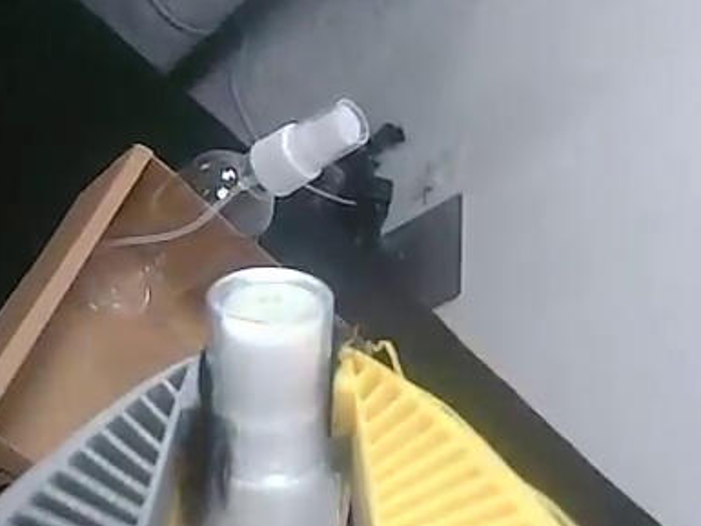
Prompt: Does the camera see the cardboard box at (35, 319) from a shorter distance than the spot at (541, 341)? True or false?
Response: True

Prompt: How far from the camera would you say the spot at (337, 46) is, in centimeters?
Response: 69.8 centimeters or so.

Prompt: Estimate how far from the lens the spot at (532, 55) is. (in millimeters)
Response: The spot at (532, 55) sits about 1710 millimeters away.

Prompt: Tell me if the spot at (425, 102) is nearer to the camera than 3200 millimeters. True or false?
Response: True

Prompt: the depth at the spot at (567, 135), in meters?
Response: It's 1.435 meters away.

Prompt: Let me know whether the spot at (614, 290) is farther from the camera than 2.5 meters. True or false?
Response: False

